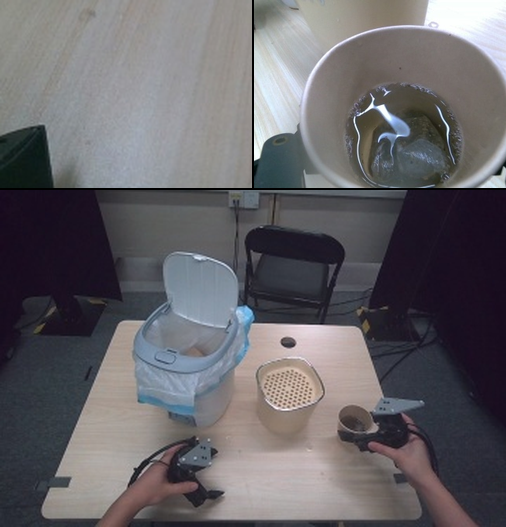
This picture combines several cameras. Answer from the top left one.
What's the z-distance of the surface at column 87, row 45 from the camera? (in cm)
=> 12.7
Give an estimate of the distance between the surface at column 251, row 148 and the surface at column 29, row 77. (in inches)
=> 2.9
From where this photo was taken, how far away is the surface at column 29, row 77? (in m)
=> 0.123
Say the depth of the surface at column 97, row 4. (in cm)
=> 13.6
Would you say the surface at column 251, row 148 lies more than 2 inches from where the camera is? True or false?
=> true
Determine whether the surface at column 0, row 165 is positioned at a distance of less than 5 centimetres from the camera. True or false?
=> false
